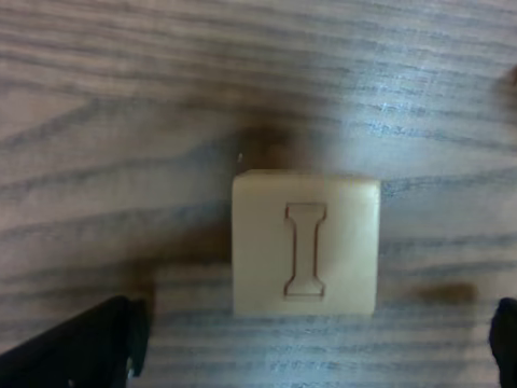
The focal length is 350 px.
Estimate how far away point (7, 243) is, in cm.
10.1
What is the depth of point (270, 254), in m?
0.071
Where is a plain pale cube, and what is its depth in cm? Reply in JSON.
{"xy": [306, 216], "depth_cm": 7.0}
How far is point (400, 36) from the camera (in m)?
0.096
